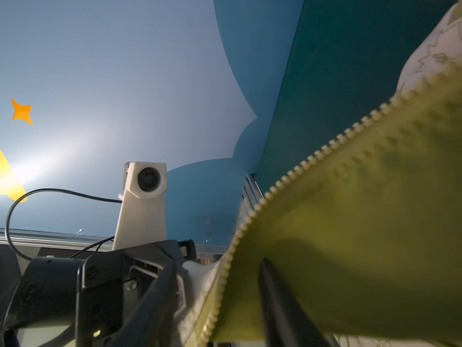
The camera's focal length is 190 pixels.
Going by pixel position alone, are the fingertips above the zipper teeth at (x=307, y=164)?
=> no
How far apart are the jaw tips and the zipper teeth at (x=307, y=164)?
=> 6.4 centimetres
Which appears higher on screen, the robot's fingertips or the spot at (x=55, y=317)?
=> the robot's fingertips
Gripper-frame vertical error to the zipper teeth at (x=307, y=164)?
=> up: 5.1 centimetres
